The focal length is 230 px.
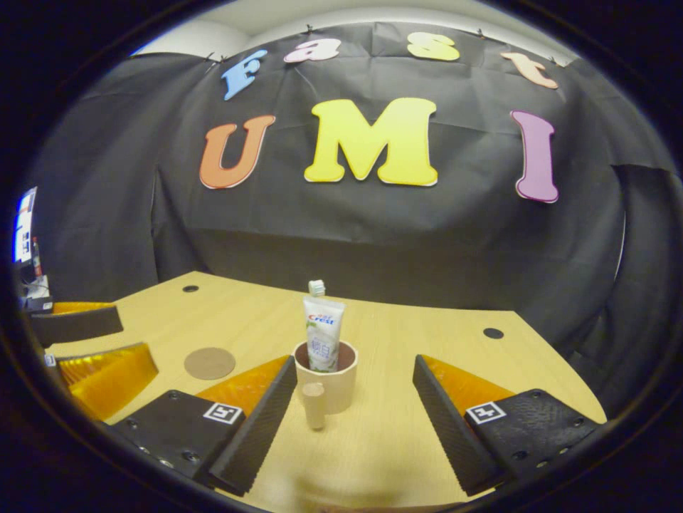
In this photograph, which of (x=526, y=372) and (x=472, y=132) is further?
(x=472, y=132)

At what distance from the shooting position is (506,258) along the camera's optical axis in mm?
470

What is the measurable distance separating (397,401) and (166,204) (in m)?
1.071

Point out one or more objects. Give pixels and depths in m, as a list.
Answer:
- stubby handle [314, 405]: 0.183 m

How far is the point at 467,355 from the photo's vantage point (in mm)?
345

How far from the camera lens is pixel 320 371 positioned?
0.757ft

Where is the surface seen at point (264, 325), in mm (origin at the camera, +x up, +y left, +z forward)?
(-167, 170, 456)

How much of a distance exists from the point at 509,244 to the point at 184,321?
0.818 m

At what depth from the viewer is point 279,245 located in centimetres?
62.7

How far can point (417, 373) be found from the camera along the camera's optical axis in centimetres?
12.4

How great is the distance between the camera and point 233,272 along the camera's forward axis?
696mm

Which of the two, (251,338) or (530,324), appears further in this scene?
(530,324)

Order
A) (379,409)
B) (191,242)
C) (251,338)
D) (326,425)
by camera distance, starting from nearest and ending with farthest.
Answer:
(326,425), (379,409), (251,338), (191,242)

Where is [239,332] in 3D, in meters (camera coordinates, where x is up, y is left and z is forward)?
(-0.177, 0.215, 0.418)

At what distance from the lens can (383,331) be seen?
0.450 metres

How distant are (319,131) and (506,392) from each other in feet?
2.368

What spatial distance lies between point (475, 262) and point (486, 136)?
0.390 meters

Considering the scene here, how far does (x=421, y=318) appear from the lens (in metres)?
0.502
